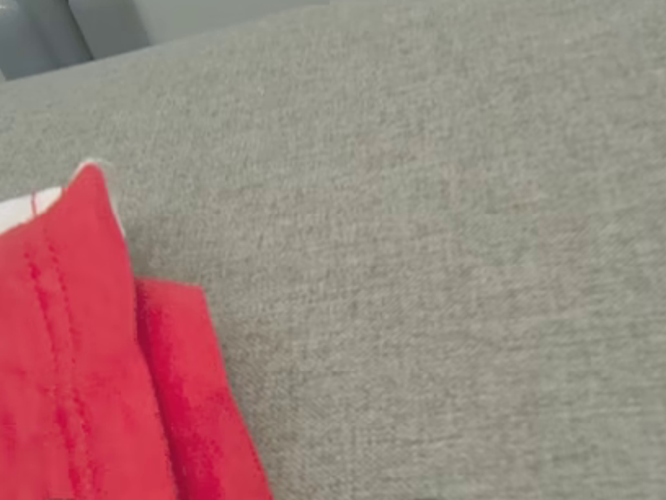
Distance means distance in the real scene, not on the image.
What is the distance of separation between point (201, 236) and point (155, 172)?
2.8cm

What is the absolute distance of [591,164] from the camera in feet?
0.515

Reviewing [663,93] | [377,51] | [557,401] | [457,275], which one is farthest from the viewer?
[377,51]

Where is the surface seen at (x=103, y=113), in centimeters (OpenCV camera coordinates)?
(-5.8, -3.4, 21.2)

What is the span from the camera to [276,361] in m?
0.136

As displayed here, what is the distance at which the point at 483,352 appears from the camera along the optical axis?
130 mm

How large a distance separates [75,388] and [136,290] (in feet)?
0.075

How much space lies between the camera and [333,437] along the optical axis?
12.3 centimetres

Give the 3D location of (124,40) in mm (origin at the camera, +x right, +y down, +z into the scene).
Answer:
(-141, -138, 575)

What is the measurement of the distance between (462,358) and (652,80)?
74mm

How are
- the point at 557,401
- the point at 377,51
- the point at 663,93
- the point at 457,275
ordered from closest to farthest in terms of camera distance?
the point at 557,401
the point at 457,275
the point at 663,93
the point at 377,51

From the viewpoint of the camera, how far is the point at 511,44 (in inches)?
7.53

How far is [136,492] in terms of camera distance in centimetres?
10.8

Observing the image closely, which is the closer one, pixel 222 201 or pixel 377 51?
pixel 222 201

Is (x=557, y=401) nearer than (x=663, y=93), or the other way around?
(x=557, y=401)

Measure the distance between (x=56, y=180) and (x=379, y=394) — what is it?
0.105 metres

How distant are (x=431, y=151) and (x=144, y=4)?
44.8 cm

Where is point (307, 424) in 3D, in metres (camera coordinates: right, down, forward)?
(-0.004, 0.027, 0.125)

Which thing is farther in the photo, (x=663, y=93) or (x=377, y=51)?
(x=377, y=51)

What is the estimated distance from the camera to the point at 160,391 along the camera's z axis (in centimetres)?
12.4

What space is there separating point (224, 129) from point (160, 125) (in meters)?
0.018

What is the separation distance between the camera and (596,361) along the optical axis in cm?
12.4

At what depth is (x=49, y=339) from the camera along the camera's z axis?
13.0cm
